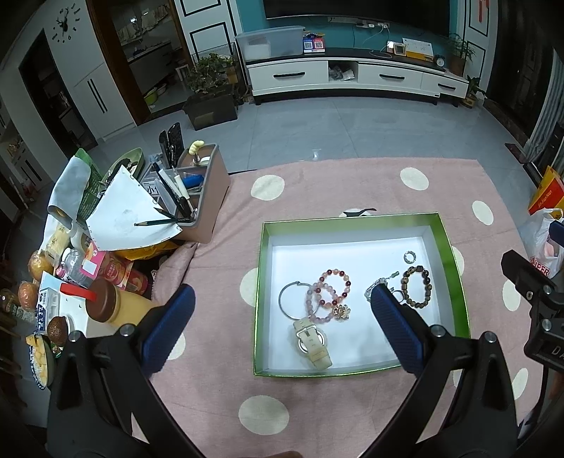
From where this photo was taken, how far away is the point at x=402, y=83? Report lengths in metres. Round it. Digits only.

1.31

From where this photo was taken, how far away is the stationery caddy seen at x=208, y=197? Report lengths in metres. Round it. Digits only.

0.37

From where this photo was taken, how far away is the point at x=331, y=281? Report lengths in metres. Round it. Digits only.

0.32

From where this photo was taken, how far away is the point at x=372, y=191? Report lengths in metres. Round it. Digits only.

0.41

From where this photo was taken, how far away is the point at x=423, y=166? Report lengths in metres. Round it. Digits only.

0.42

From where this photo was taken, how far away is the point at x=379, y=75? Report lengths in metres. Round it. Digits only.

1.29

